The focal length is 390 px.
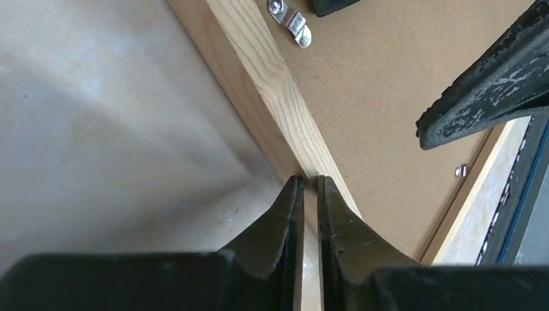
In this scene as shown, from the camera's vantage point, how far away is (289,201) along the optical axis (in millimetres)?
119

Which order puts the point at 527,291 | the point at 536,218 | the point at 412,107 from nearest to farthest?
the point at 527,291, the point at 412,107, the point at 536,218

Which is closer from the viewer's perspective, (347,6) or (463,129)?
(463,129)

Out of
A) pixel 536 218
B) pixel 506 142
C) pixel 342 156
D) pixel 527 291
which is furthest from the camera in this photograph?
pixel 536 218

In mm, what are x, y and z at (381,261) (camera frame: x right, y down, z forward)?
(21, 20, 74)

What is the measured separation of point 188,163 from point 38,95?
0.047 metres

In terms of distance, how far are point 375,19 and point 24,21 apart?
137 millimetres

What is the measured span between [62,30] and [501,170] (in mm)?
396

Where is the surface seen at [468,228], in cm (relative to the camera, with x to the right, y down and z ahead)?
(17.5, 6.6, 33.7)

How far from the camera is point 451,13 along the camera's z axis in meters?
0.221

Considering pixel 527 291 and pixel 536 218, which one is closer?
pixel 527 291

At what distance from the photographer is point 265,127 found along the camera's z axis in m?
0.136

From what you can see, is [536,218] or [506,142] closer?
[506,142]

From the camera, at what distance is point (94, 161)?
0.368ft

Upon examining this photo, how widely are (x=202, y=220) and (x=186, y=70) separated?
0.053m

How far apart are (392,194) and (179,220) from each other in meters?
0.130

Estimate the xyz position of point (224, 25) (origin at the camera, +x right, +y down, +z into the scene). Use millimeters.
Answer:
(-14, -36, 108)

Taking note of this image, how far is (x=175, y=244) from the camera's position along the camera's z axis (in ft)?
0.446

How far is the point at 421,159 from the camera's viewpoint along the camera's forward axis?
234 mm

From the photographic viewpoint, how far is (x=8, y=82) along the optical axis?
9.5 centimetres

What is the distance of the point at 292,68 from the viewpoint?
14.9cm

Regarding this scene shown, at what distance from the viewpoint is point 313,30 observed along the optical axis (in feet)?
0.496

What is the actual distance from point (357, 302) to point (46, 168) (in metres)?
0.091
